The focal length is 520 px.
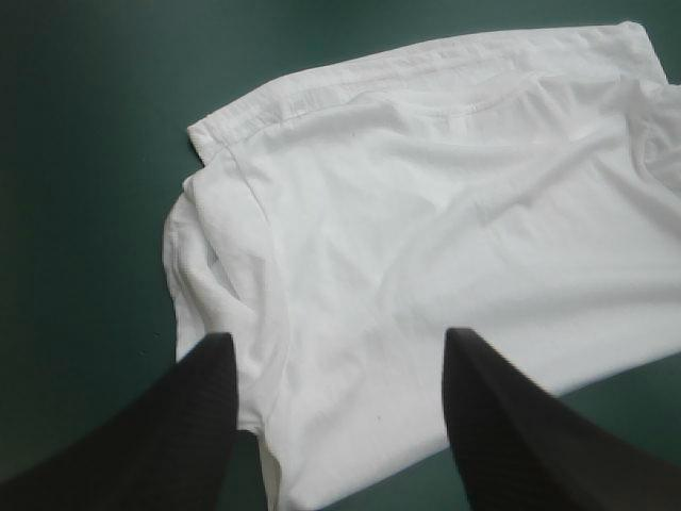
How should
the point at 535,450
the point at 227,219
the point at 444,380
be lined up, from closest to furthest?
1. the point at 535,450
2. the point at 444,380
3. the point at 227,219

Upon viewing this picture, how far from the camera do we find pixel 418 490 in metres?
0.342

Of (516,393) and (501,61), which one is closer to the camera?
(516,393)

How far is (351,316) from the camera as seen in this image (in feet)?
1.215

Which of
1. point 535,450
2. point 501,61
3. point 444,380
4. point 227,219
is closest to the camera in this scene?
point 535,450

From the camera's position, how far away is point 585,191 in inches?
17.29

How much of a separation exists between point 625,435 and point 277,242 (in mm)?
283

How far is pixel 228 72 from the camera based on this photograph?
0.423 metres

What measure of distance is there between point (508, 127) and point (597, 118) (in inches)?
3.45

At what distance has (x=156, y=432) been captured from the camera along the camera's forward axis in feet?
0.254

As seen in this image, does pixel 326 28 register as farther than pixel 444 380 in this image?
Yes

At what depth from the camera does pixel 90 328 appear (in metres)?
0.344

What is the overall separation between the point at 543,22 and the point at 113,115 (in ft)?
1.277

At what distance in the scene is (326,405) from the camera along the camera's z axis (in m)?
0.345

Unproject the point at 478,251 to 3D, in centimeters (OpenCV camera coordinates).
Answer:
(10.8, 1.7, 40.2)

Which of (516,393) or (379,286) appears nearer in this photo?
(516,393)

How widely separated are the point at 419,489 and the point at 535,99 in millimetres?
326

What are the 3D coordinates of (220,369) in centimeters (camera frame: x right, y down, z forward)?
(-2.3, 2.8, 10.4)

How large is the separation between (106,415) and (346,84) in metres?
0.299

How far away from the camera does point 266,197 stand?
1.245 feet

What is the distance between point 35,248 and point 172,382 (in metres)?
0.313

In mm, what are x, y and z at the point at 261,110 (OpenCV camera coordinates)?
(-59, -94, 414)

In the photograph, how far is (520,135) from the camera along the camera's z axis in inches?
17.58
